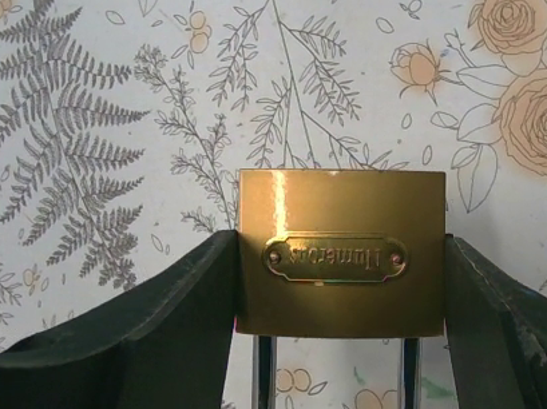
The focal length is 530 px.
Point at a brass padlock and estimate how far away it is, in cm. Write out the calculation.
Pixel: (340, 245)
Edge pixels: (243, 333), (432, 336)
Span in the image = √((432 − 243)² + (336 − 333)²) = 189 px
Actual span ≈ 5.0 cm
Depth = focal length × actual span ÷ span in the image = 530 × 5.0 ÷ 189 = 14.0 cm
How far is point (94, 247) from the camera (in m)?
0.246
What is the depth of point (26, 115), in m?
0.262
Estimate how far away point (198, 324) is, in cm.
10.1
